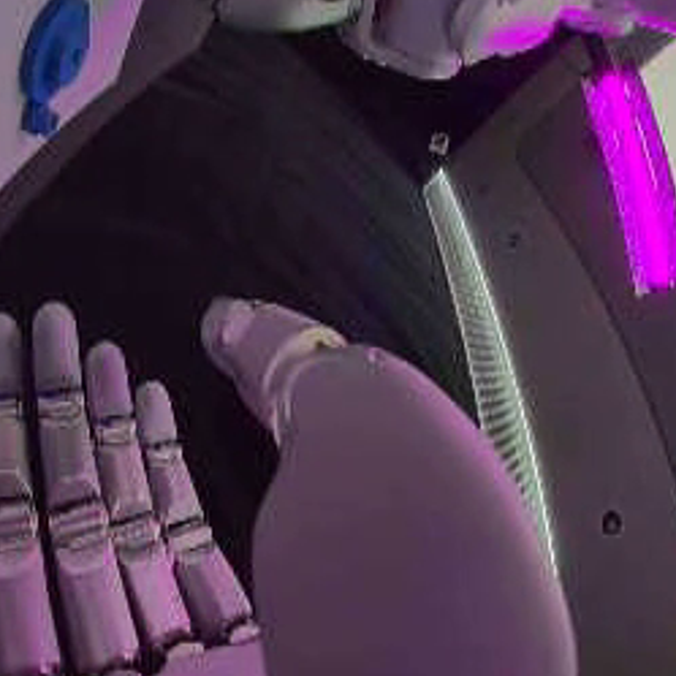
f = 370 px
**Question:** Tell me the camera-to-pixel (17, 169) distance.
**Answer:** 0.7 feet

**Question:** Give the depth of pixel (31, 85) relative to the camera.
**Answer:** 0.5 feet

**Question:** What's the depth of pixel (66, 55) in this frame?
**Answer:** 0.6 feet

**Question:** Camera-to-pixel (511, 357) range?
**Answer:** 5.8 feet

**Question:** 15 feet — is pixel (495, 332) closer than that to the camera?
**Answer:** Yes

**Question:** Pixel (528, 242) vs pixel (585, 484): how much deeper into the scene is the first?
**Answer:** 2.1 feet

